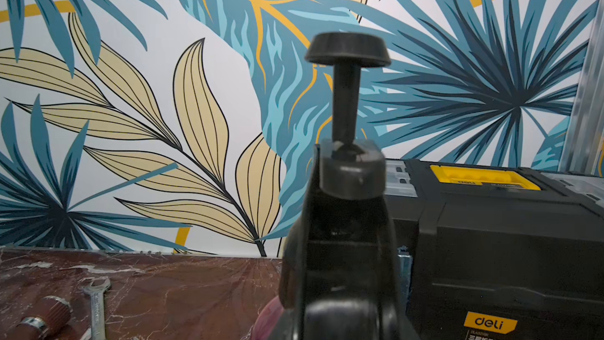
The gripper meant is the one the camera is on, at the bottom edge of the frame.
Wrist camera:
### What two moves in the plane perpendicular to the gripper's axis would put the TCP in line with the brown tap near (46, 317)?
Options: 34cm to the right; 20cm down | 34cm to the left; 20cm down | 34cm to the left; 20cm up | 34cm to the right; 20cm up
34cm to the left; 20cm down

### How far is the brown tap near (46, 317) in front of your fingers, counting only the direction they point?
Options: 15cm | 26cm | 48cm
15cm

